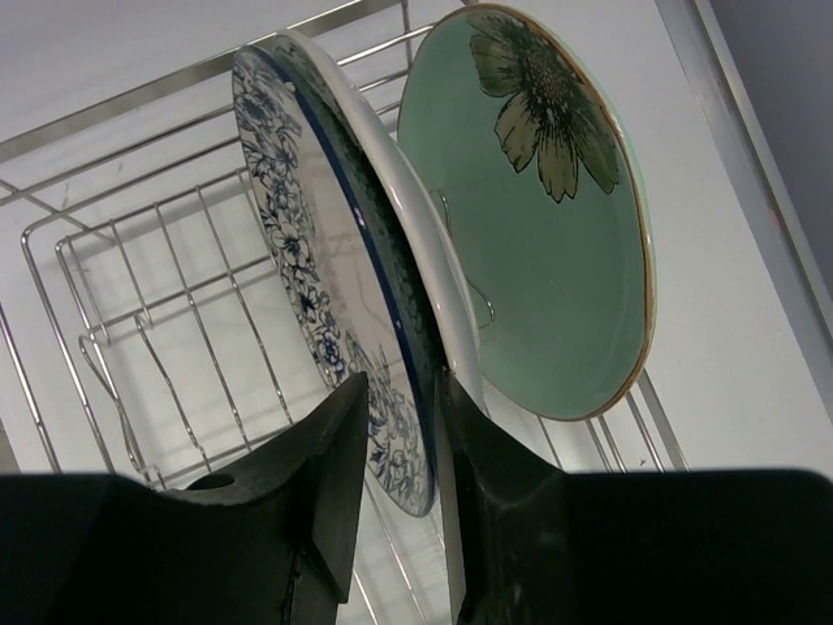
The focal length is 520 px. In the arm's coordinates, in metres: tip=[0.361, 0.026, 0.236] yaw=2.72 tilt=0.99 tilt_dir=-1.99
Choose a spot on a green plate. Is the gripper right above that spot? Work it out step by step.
Green plate: pixel (534, 259)
Going straight down, the gripper lands at: (401, 382)
Gap right in the picture ≈ 0.059 m
Gap up in the picture ≈ 0.055 m
Picture right, in the arm's axes = (cos(yaw), sin(yaw)) = (cos(2.72), sin(2.72)) = (-0.912, 0.409)
Picture up, in the arm's axes = (-sin(yaw), cos(yaw)) = (-0.409, -0.912)
Move = gap right * picture right + gap up * picture up = 0.059 * (-0.912, 0.409) + 0.055 * (-0.409, -0.912) = (-0.076, -0.026) m
Target = tip + move = (0.361, 0.026) + (-0.076, -0.026) = (0.285, 0.000) m
Length of the move = sqrt((-0.076)^2 + (-0.026)^2) = 0.080 m
Lined up (within 0.02 m)? 0.080 >= 0.02, so no
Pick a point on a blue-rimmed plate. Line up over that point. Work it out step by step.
Blue-rimmed plate: pixel (293, 222)
Going straight down, the gripper lands at: (401, 382)
Gap right in the picture ≈ -0.068 m
Gap up in the picture ≈ 0.091 m
Picture right, in the arm's axes = (cos(yaw), sin(yaw)) = (cos(2.72), sin(2.72)) = (-0.912, 0.409)
Picture up, in the arm's axes = (-sin(yaw), cos(yaw)) = (-0.409, -0.912)
Move = gap right * picture right + gap up * picture up = -0.068 * (-0.912, 0.409) + 0.091 * (-0.409, -0.912) = (0.025, -0.111) m
Target = tip + move = (0.361, 0.026) + (0.025, -0.111) = (0.386, -0.085) m
Length of the move = sqrt(0.025^2 + (-0.111)^2) = 0.114 m
Lined up to begin with (within 0.02 m)? 0.114 >= 0.02, so no
